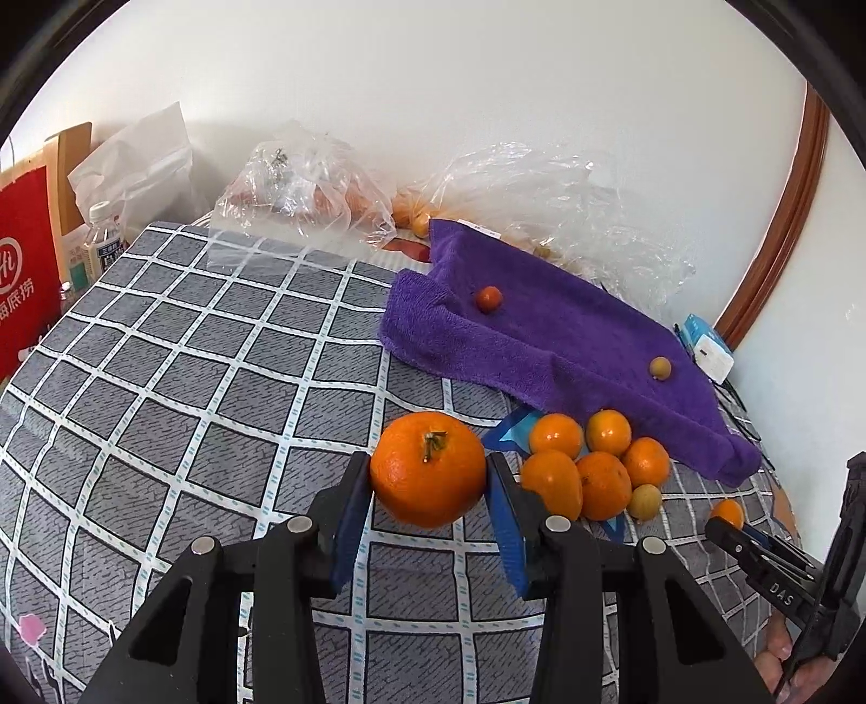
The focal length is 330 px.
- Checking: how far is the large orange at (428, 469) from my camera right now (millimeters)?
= 101
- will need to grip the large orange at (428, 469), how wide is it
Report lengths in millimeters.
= 39
